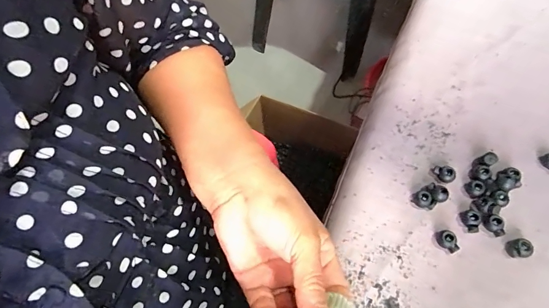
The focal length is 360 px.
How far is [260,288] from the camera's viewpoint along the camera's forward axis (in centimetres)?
26.7

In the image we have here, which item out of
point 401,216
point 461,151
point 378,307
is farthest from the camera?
point 461,151

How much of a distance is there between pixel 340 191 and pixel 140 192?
0.634 ft

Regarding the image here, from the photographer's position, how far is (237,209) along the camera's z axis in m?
0.25

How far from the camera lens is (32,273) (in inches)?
6.90

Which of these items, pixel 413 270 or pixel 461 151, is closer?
pixel 413 270

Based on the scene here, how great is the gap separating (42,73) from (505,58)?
1.526ft

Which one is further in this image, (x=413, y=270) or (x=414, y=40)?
(x=414, y=40)

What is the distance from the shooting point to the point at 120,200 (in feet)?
0.69

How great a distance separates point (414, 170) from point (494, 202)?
72 millimetres

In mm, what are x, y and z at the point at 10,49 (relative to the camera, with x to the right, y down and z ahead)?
(-113, -45, 153)

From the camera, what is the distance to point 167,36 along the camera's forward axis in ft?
1.01

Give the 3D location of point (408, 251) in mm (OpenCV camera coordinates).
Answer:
(117, 86, 312)

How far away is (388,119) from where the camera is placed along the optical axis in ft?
1.25

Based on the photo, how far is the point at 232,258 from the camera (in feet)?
0.85

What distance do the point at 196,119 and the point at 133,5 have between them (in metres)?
0.09

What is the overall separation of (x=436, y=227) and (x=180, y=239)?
225 millimetres

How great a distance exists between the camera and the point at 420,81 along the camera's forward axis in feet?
1.31

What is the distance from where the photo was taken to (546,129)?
373 millimetres

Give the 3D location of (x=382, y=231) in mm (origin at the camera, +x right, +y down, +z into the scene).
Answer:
(98, 70, 321)

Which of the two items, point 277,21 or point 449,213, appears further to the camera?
point 277,21

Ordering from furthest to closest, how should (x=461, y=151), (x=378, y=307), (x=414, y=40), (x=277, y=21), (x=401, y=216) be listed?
(x=277, y=21), (x=414, y=40), (x=461, y=151), (x=401, y=216), (x=378, y=307)

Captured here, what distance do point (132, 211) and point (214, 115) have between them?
0.10 metres
